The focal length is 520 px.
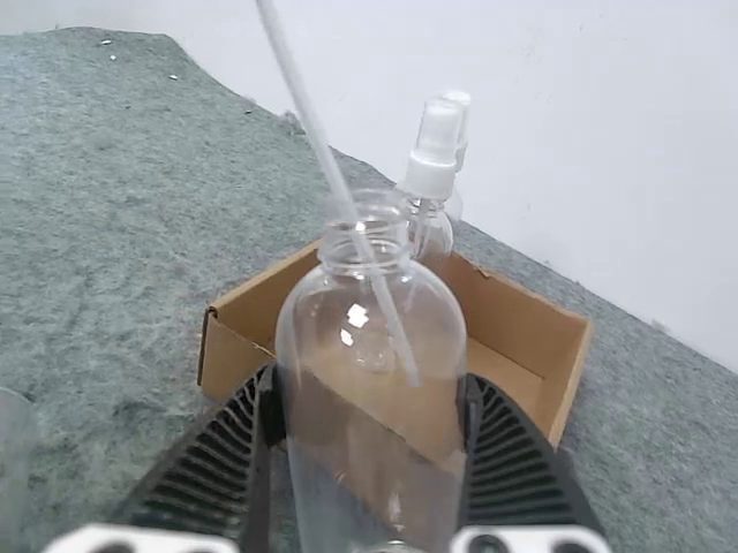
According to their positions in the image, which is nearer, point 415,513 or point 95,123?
point 415,513

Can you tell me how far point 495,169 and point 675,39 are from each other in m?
0.185

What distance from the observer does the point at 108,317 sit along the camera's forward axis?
10.31 inches

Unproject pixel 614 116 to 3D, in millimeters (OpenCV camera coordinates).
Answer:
(199, -137, 443)

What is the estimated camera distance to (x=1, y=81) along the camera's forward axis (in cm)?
43.3

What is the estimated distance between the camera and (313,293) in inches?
5.02

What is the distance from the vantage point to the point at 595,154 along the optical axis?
18.21 inches

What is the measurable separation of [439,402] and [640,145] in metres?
0.399

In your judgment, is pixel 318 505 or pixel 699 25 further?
pixel 699 25

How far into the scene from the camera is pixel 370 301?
12.3cm

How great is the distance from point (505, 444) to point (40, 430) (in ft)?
0.631

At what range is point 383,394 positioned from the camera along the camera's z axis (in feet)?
0.390

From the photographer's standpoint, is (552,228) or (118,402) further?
(552,228)

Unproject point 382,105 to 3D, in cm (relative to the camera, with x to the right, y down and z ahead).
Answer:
(0.3, -18.8, 56.6)

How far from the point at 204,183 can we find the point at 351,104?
10.06 inches

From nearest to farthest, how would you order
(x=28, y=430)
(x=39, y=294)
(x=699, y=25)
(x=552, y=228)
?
(x=28, y=430), (x=39, y=294), (x=699, y=25), (x=552, y=228)

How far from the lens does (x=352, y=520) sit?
125 millimetres

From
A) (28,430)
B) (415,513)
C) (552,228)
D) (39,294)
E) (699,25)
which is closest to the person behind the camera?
(415,513)

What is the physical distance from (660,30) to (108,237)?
0.424 metres

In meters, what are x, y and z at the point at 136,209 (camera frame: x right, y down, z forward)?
(-0.159, -0.045, 0.341)

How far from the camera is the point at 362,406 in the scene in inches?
4.67

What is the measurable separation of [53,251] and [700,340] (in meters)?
0.485

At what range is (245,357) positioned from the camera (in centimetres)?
22.7
